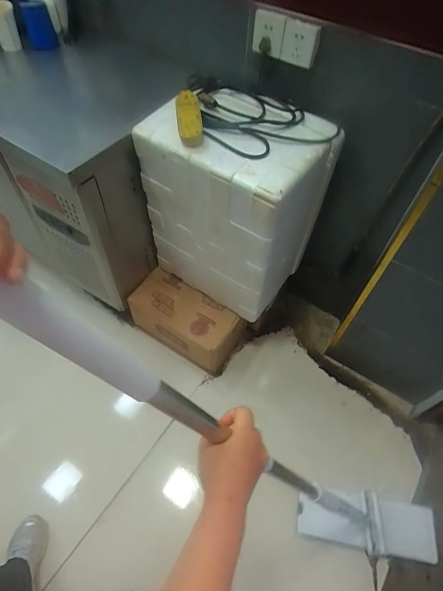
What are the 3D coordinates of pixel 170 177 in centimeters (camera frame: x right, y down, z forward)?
(-14.0, -32.3, 100.0)

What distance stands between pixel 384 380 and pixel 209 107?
45.57 inches

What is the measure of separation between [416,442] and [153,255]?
1.20 metres

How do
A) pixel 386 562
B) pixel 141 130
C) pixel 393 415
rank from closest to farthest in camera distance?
pixel 141 130, pixel 386 562, pixel 393 415

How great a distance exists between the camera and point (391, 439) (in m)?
1.35

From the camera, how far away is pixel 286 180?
859 millimetres

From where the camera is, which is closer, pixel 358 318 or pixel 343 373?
pixel 358 318

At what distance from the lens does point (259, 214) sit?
2.902ft

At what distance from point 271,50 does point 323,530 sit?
1.43 meters

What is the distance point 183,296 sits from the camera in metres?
1.39

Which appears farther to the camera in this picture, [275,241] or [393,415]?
[393,415]

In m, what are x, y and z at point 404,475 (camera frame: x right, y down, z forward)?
(0.646, 0.635, 1.285)

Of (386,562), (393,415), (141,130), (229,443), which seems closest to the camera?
(229,443)

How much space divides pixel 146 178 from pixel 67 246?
0.40 metres

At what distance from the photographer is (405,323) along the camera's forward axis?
115.7 cm

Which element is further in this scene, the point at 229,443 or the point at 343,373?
the point at 343,373

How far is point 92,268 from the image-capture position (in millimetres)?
1269

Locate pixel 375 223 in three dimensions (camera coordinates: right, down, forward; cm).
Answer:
(50.0, -23.2, 117.9)

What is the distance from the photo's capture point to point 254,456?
0.43 m

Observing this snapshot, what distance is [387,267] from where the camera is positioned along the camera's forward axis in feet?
3.37

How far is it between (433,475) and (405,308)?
2.560 feet

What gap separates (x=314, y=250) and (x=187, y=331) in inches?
24.88

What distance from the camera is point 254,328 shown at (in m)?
1.57
